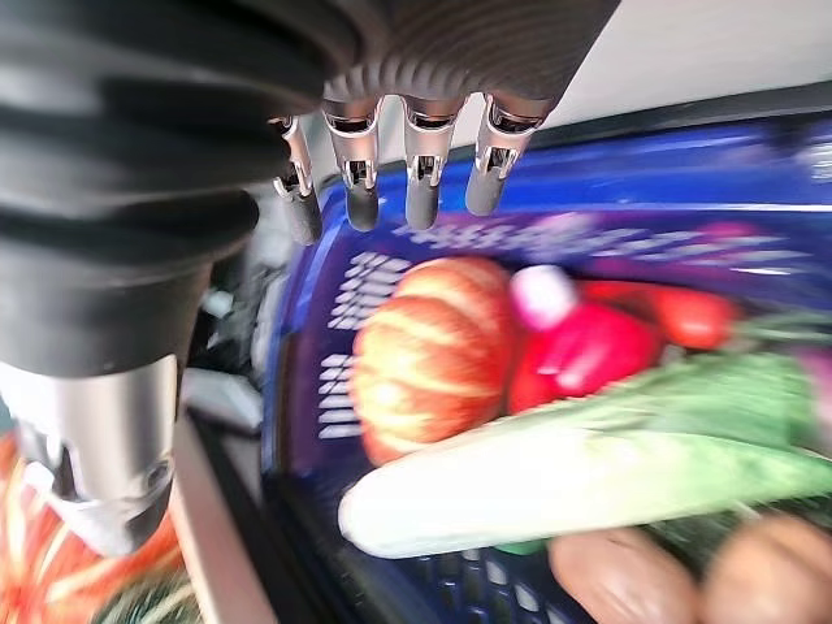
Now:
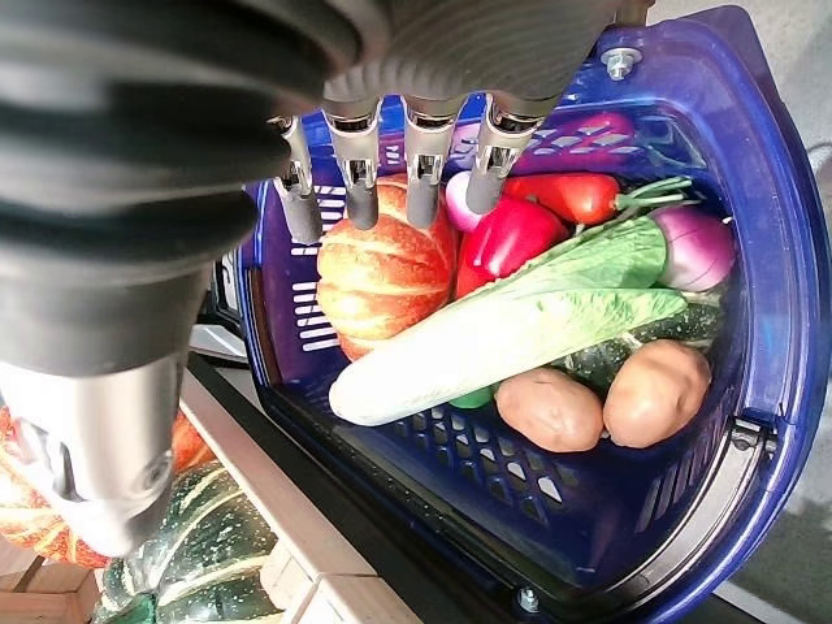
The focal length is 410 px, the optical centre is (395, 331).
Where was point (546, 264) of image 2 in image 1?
[643, 393]
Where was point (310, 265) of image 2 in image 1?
[346, 339]
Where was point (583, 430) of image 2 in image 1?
[670, 622]
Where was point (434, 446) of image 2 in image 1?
[465, 605]
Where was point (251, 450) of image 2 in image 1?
[234, 561]
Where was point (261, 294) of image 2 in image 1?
[289, 365]
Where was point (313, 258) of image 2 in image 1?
[354, 333]
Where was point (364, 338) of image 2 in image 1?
[396, 438]
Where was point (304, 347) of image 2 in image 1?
[322, 433]
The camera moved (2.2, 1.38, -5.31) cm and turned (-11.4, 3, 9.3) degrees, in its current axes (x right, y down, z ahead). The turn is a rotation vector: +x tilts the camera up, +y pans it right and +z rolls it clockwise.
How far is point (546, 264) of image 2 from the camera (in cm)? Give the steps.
Match in image 1: (643, 393)
Lens distortion: small
Corrected for the turn = (643, 393) rotated by (11.4, -3, -9.3) degrees = (614, 273)
Shift in x = 614 - 546 = 68 px
Pixels from centre = 614 - 395 = 219 px
Depth = (focal length * move right - pixels from centre * move ahead) / shift = (410 * 2.2 - 219 * (-5.31)) / 68 = (902 - (-1162.89)) / 68 = 2064.89 / 68 = 30.4 cm
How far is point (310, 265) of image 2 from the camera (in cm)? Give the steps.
Match in image 1: (346, 339)
Lens distortion: small
Corrected for the turn = (346, 339) rotated by (11.4, -3, -9.3) degrees = (319, 267)
Shift in x = 319 - 310 = 9 px, too small to triangulate
Depth by eye ~ 49.6 cm
